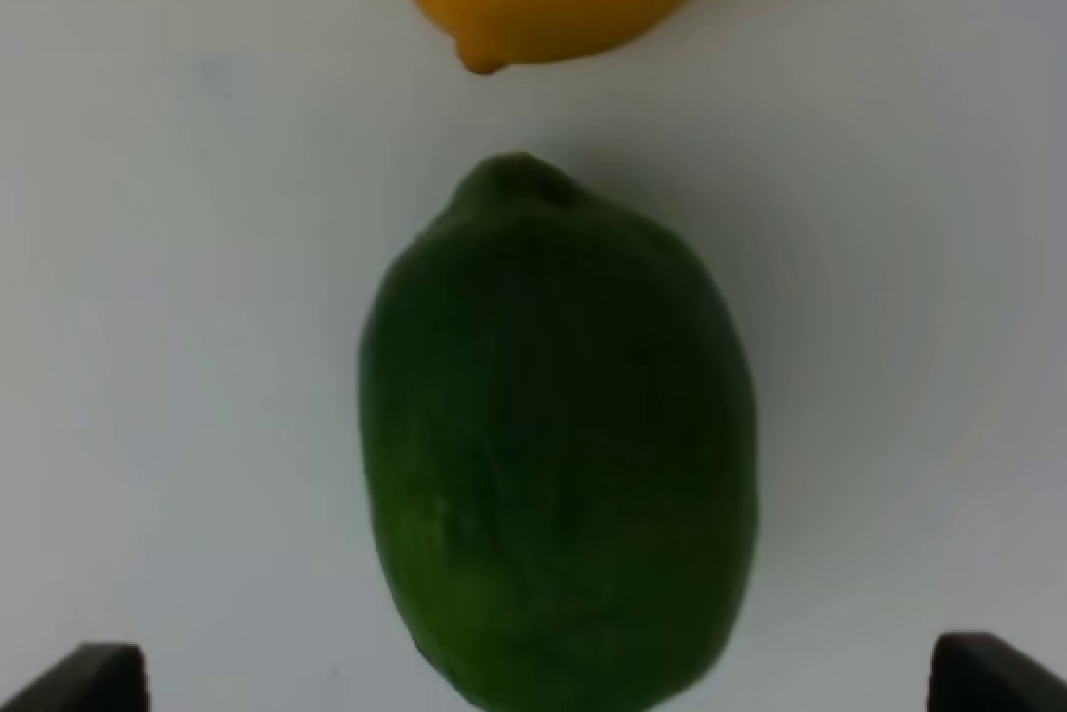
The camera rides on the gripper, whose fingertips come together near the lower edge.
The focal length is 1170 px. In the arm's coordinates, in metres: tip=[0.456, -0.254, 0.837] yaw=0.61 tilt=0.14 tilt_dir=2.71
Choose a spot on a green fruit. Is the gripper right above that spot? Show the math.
Green fruit: pixel (560, 430)
Where the gripper would land: (552, 533)
Gap right in the picture ≈ 0.001 m
Gap up in the picture ≈ 0.014 m
Picture right, in the arm's axes = (cos(yaw), sin(yaw)) = (cos(0.61), sin(0.61)) = (0.820, 0.573)
Picture up, in the arm's axes = (-sin(yaw), cos(yaw)) = (-0.573, 0.820)
Move = gap right · picture right + gap up · picture up = 0.001 · (0.820, 0.573) + 0.014 · (-0.573, 0.820) = (-0.007, 0.012) m
Goal = tip + move = (0.456, -0.254) + (-0.007, 0.012) = (0.449, -0.242) m
Length of the move = √((-0.007)² + 0.012²) = 0.014 m
Lined up (within 0.02 m)? 0.014 < 0.02, so yes
